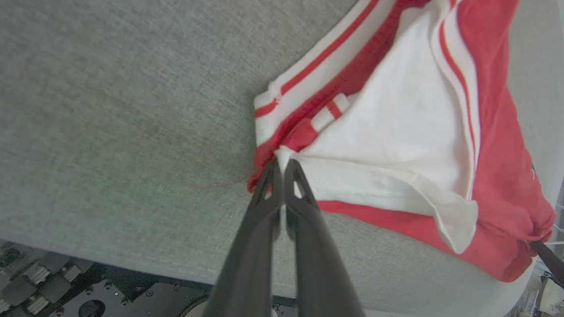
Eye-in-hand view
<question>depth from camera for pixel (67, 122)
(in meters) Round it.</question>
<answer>Approximately 0.08m.</answer>
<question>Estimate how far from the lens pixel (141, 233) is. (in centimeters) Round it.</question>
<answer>Approximately 10cm.</answer>
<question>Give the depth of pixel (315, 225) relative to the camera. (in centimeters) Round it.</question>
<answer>Approximately 7cm.</answer>
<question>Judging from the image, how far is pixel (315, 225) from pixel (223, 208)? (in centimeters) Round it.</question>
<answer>Approximately 6cm.</answer>
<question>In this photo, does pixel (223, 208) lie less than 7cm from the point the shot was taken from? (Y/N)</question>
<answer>N.</answer>
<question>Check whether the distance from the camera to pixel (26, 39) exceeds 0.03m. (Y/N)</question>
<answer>Y.</answer>
